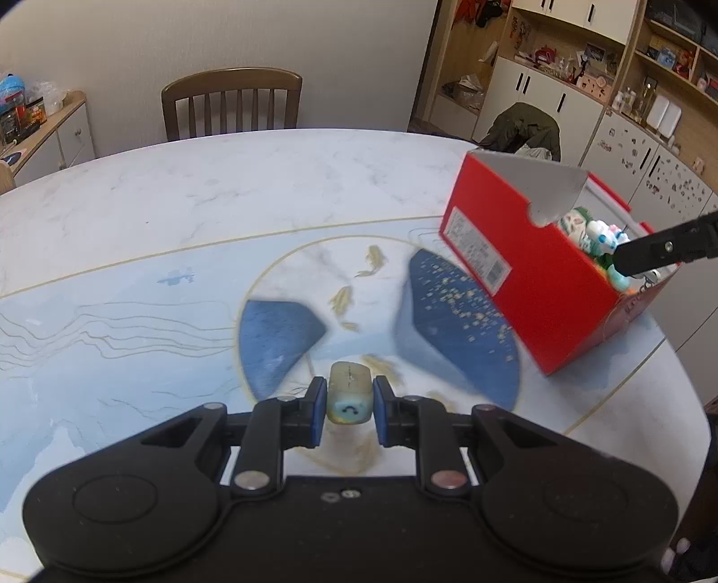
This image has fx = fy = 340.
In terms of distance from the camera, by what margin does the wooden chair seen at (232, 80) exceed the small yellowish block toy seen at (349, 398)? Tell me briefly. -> Looks like 679 mm.
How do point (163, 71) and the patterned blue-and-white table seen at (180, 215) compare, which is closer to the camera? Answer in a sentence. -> The patterned blue-and-white table seen at (180, 215) is closer.
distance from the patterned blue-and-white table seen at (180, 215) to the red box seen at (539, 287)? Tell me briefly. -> Looks like 377 mm.
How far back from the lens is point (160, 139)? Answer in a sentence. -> It's about 947 mm away.
